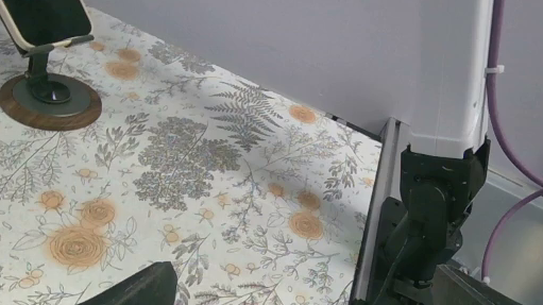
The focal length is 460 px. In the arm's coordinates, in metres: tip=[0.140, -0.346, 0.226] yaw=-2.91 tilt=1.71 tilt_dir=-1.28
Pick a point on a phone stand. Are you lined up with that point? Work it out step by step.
Phone stand: pixel (49, 100)
Spot straight below the gripper: below the picture
Gap right in the picture ≈ -0.212 m
Gap up in the picture ≈ 0.318 m
Picture right, in the arm's axes = (cos(yaw), sin(yaw)) = (cos(-2.91), sin(-2.91)) = (-0.973, -0.230)
Picture up, in the arm's axes = (-sin(yaw), cos(yaw)) = (0.230, -0.973)
Move = gap right × picture right + gap up × picture up = -0.212 × (-0.973, -0.230) + 0.318 × (0.230, -0.973) = (0.279, -0.261) m
Target = tip + move = (0.140, -0.346) + (0.279, -0.261) = (0.419, -0.607) m
Distance to move = √(0.279² + (-0.261)²) = 0.382 m
Lined up (within 0.02 m)? 0.382 ≥ 0.02, so no
